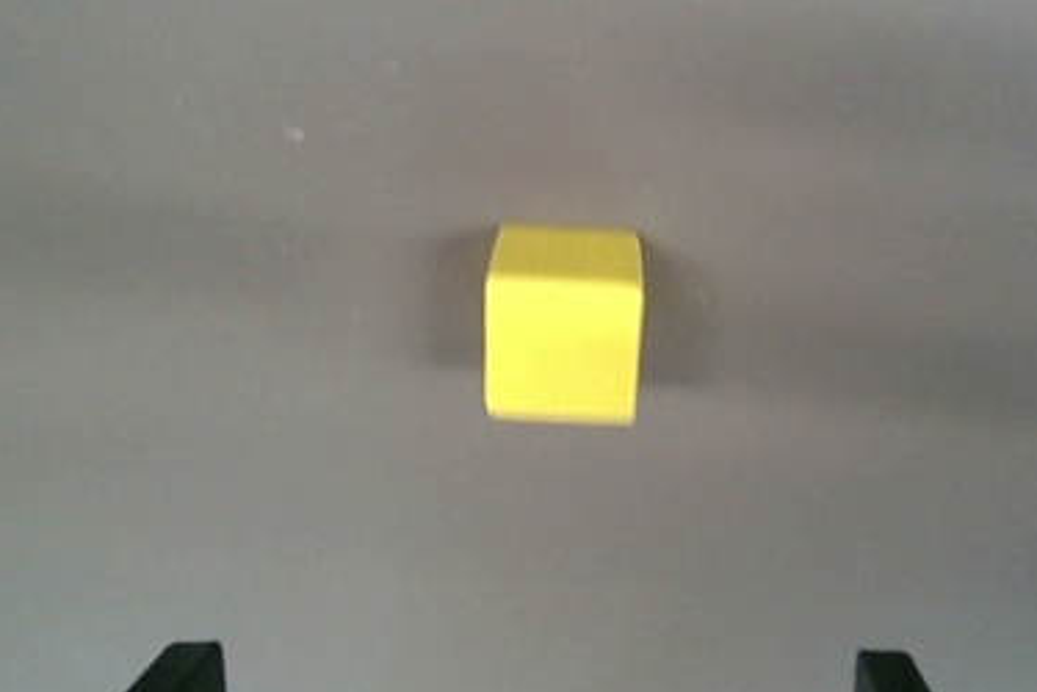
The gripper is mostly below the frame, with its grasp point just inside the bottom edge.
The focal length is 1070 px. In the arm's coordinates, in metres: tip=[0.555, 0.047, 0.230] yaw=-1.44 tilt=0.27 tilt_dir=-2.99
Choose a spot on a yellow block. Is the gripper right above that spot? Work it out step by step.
Yellow block: pixel (562, 283)
Going straight down, the gripper lands at: (578, 205)
Error right in the picture ≈ -0.003 m
Error up in the picture ≈ -0.011 m
Picture right, in the arm's axes = (cos(yaw), sin(yaw)) = (cos(-1.44), sin(-1.44)) = (0.130, -0.991)
Picture up, in the arm's axes = (-sin(yaw), cos(yaw)) = (0.991, 0.130)
Move = error right · picture right + error up · picture up = -0.003 · (0.130, -0.991) + (-0.011) · (0.991, 0.130) = (-0.011, 0.002) m
New position = tip + move = (0.555, 0.047) + (-0.011, 0.002) = (0.544, 0.049) m
Distance to move = √((-0.011)² + 0.002²) = 0.011 m
Lined up (within 0.02 m)? 0.011 < 0.02, so yes
